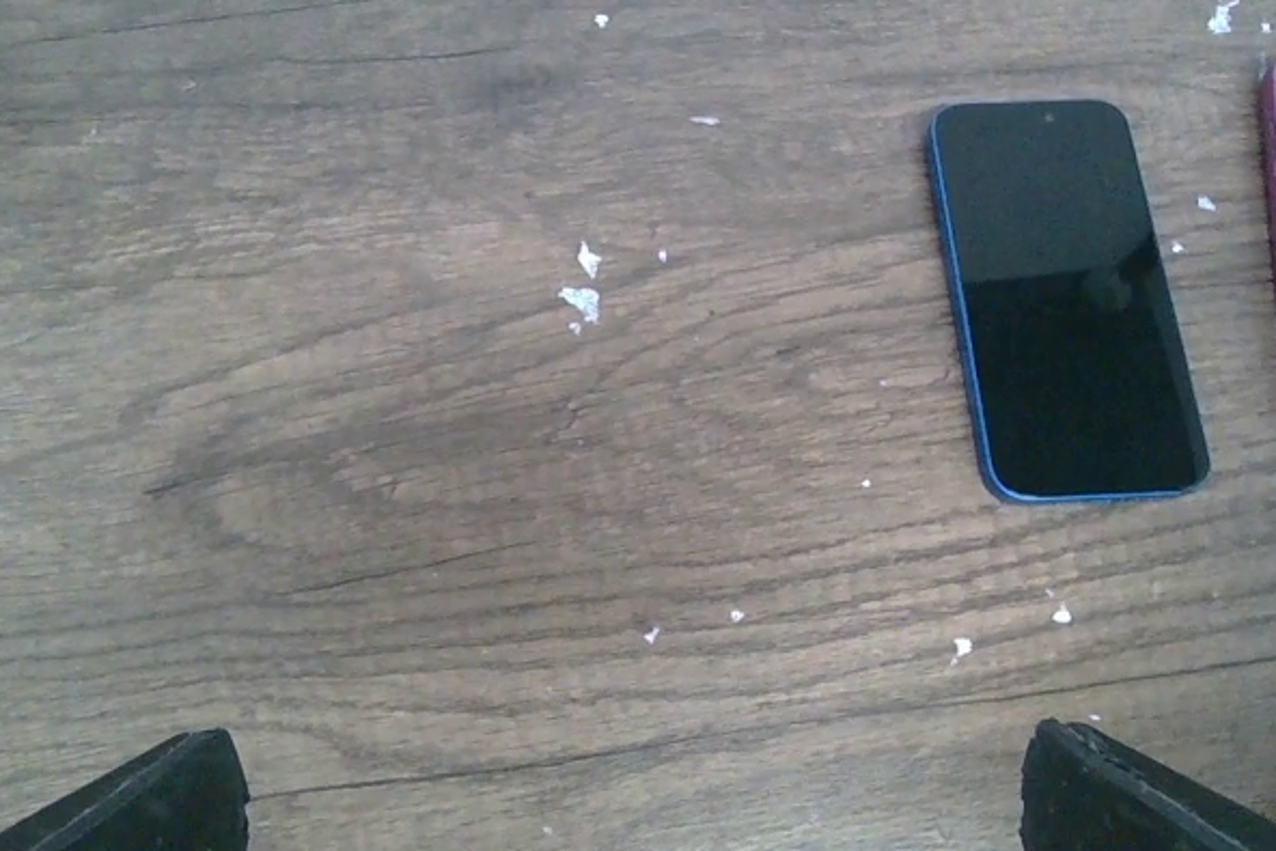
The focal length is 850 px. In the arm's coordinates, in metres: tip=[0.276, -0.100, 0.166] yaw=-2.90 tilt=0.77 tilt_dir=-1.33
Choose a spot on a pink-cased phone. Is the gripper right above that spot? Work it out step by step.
Pink-cased phone: pixel (1272, 95)
Spot straight below the gripper: (631, 769)
Offset right in the picture ≈ 0.237 m
Offset up in the picture ≈ 0.230 m
Picture right, in the arm's axes = (cos(yaw), sin(yaw)) = (cos(-2.90), sin(-2.90)) = (-0.971, -0.239)
Picture up, in the arm's axes = (-sin(yaw), cos(yaw)) = (0.239, -0.971)
Move = offset right × picture right + offset up × picture up = 0.237 × (-0.971, -0.239) + 0.230 × (0.239, -0.971) = (-0.175, -0.280) m
Goal = tip + move = (0.276, -0.100) + (-0.175, -0.280) = (0.101, -0.380) m
Length of the move = √((-0.175)² + (-0.280)²) = 0.330 m
Lined up (within 0.02 m)? 0.330 ≥ 0.02, so no
